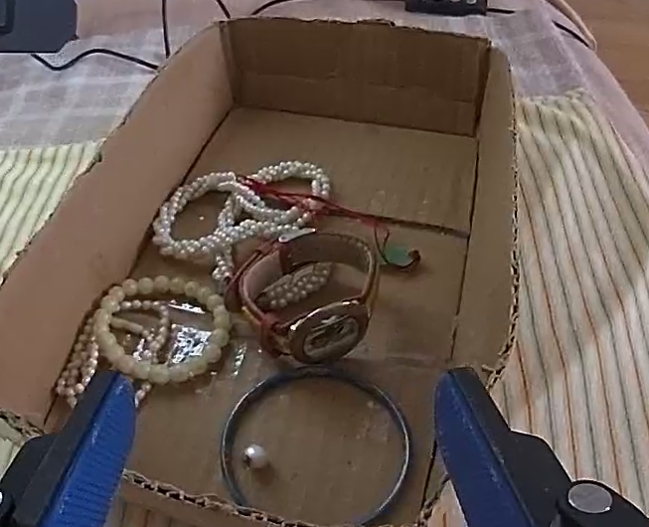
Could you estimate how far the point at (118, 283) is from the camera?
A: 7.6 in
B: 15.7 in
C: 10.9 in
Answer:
C: 10.9 in
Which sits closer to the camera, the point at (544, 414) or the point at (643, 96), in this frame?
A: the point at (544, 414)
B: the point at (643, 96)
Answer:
A: the point at (544, 414)
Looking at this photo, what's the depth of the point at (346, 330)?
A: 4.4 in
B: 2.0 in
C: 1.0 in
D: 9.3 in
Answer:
D: 9.3 in
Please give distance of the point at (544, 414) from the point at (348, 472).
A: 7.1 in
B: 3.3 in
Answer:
B: 3.3 in
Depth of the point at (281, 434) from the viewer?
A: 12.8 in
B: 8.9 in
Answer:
B: 8.9 in
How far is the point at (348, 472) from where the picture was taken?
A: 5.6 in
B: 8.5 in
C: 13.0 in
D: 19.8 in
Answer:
B: 8.5 in
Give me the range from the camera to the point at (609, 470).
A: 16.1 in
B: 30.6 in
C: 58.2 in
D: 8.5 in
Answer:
D: 8.5 in
